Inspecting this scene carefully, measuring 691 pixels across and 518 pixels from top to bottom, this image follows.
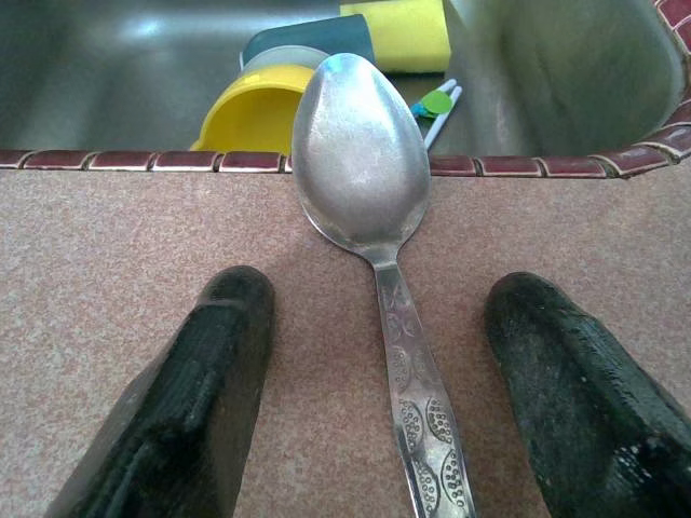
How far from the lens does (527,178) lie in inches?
4.84

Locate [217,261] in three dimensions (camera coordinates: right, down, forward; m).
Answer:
(-0.033, 0.001, 0.110)

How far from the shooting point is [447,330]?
0.331 ft

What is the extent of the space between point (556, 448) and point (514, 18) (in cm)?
34.9

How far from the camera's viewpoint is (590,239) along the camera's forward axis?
11.2 centimetres

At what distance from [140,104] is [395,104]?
0.328 m

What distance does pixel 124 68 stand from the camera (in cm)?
37.8

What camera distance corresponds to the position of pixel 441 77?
37.4cm

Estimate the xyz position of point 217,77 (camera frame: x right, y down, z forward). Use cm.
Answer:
(-11.5, -15.8, 38.2)

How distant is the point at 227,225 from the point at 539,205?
8.4 centimetres

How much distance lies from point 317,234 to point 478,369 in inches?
2.00

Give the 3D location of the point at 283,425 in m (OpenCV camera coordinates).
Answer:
(-0.013, 0.035, 0.090)

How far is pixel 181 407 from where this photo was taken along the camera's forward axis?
0.191ft

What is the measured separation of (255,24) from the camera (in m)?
0.393

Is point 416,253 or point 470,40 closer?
point 416,253

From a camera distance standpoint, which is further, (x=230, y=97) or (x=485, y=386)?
(x=230, y=97)

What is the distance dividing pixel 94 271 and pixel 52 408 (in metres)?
0.033

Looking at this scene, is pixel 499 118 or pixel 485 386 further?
pixel 499 118

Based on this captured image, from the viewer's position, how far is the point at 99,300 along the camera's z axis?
104mm

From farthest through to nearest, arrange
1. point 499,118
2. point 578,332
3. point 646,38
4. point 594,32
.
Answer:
point 499,118
point 594,32
point 646,38
point 578,332

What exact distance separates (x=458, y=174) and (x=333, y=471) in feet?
0.277

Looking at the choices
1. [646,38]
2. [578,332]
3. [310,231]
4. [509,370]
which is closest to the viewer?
[578,332]

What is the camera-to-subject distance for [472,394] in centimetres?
9.3
